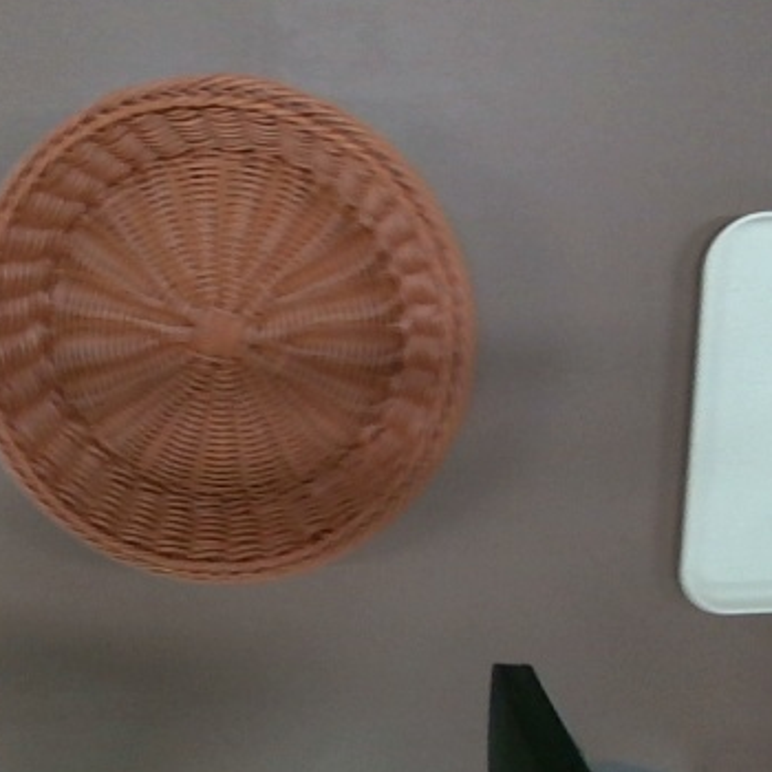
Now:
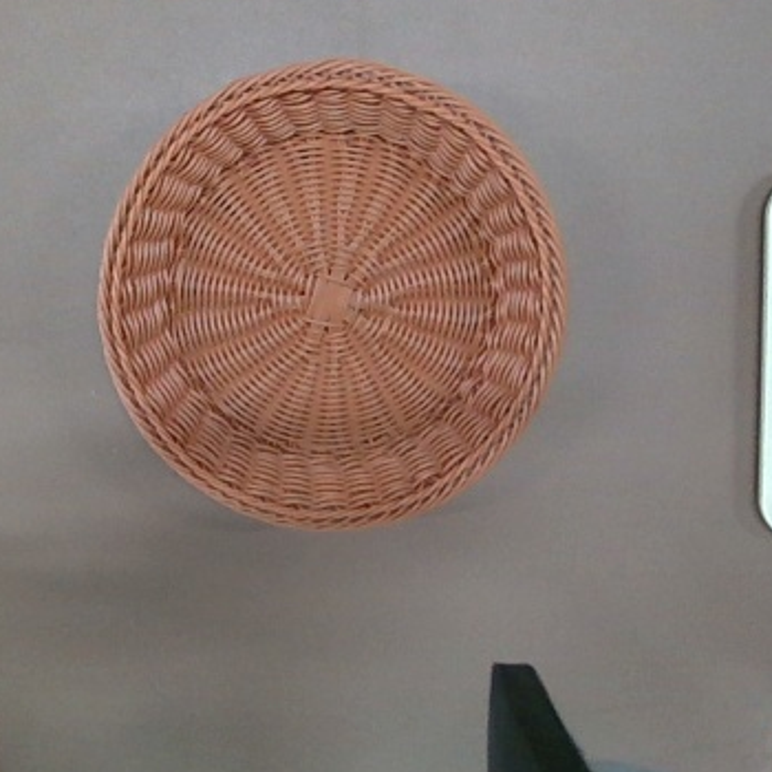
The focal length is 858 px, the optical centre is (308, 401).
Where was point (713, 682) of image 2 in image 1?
[622, 753]
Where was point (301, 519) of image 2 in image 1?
[177, 569]
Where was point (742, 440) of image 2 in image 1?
[666, 503]
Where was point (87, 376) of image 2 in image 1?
out of view
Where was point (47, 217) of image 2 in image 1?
out of view
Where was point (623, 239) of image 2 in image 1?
[547, 282]
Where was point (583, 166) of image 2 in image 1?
[506, 200]
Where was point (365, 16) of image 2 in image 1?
[270, 22]
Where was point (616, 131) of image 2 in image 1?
[544, 163]
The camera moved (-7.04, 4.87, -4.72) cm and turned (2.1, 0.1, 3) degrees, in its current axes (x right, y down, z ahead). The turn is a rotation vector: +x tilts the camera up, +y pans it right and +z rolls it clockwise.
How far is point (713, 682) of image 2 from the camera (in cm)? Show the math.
Match in image 1: (622, 753)
Lens distortion: small
Without the rotation = (622, 753) rotated by (-2.1, -0.1, -3) degrees = (644, 773)
Shift in y = 773 - 682 = 91 px
Pixels from centre = 773 - 401 = 372 px
Depth = (focal length × move down - pixels from centre × move ahead) / shift = (858 × 4.87 - 372 × (-4.72)) / 91 = (4178.46 - (-1755.84)) / 91 = 5934.3 / 91 = 65.2 cm
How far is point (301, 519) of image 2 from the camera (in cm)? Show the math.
Match in image 1: (177, 569)
Lens distortion: small
Without the rotation = (177, 569) rotated by (-2.1, -0.1, -3) degrees = (184, 609)
Shift in x = 184 - 301 = -117 px
Pixels from centre = 184 - 308 = -124 px
Depth = (focal length × move right - pixels from centre × move ahead) / shift = (858 × (-7.04) - (-124) × (-4.72)) / (-117) = (-6040.32 - 585.28) / (-117) = -6625.6 / (-117) = 56.6 cm
